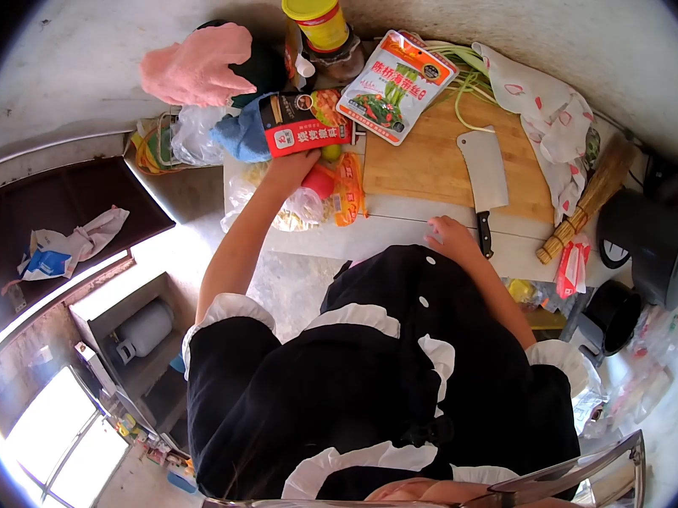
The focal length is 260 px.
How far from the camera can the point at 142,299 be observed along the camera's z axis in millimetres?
1623

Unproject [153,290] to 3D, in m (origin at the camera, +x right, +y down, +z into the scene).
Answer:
(-1.550, 0.293, 1.749)

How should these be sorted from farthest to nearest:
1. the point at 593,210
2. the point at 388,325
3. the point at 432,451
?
the point at 593,210
the point at 388,325
the point at 432,451

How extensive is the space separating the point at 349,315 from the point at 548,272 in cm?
63.9

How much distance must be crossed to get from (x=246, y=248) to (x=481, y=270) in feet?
1.238

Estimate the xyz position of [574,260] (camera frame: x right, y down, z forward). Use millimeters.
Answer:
(617, 16, 475)

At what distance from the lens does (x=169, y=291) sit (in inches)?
74.72

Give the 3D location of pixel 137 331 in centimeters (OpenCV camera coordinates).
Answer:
(-164.2, 61.3, 156.2)

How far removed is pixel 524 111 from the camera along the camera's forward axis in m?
0.370

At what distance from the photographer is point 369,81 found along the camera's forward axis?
1.358 ft

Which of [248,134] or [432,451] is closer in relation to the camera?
[432,451]

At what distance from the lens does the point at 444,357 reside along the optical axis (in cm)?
18.7

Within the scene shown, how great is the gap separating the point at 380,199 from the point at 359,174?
0.070 meters

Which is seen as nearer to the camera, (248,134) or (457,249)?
(457,249)

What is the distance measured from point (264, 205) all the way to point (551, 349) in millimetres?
476

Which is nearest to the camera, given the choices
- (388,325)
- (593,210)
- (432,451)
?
(432,451)

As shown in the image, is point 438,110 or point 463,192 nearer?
point 438,110

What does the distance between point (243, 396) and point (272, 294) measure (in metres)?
1.559

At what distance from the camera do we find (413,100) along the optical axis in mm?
423

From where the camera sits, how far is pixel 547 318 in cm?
110.1

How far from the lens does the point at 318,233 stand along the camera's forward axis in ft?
1.959

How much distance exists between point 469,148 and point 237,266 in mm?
488

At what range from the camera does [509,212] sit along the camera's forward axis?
495 mm
